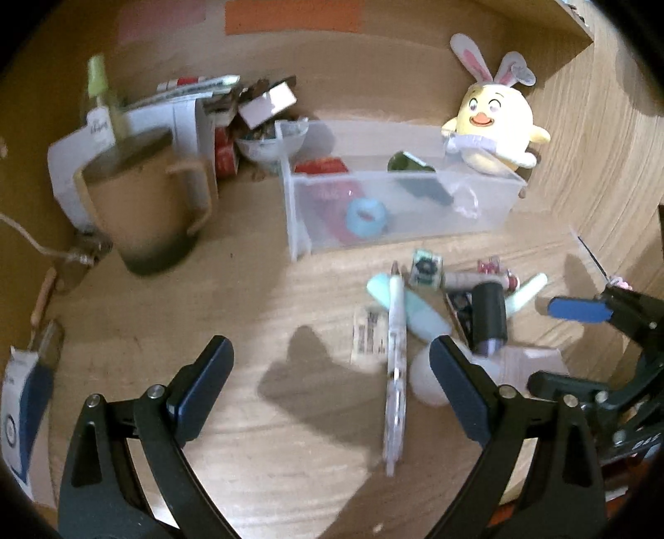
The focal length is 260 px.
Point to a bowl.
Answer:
(272, 143)

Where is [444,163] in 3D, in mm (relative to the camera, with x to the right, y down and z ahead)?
(177, -164, 350)

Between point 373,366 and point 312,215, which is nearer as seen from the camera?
point 373,366

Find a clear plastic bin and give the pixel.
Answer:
(477, 180)

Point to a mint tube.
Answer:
(428, 317)

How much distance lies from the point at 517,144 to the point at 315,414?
1.493 ft

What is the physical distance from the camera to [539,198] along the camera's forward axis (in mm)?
352

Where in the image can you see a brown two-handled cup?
(145,203)

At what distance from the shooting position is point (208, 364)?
83 millimetres

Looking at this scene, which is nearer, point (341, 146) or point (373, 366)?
point (373, 366)

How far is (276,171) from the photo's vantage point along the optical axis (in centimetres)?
32.3

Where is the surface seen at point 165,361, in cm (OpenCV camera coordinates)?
(-11.9, 6.7, 14.5)

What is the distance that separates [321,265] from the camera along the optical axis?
216mm

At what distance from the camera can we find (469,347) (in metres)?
0.157

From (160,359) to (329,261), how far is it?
15.9 centimetres

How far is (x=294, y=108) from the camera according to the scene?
34.9 centimetres

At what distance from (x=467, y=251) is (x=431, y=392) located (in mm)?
165

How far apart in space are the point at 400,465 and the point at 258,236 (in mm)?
223

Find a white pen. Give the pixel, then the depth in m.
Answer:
[396,365], 0.138 m

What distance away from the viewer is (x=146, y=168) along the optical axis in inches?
5.41

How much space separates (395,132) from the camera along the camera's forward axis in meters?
0.302

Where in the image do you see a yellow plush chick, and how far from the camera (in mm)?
(498, 129), 299 mm

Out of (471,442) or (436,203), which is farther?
(436,203)
